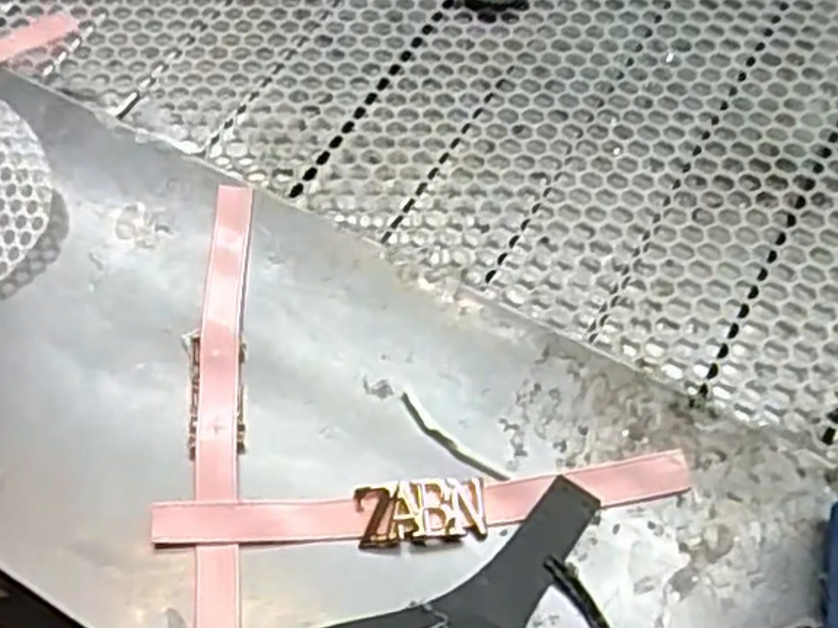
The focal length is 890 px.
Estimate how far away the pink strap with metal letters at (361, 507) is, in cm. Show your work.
Edges: (150, 534), (689, 480)
Actual size ≈ 25.5 cm
Size in the image = sqrt((689 - 150)^2 + (534 - 480)^2) = 542 px
Depth = focal length * actual size / size in the image = 890 * 25.5 / 542 = 41.9 cm
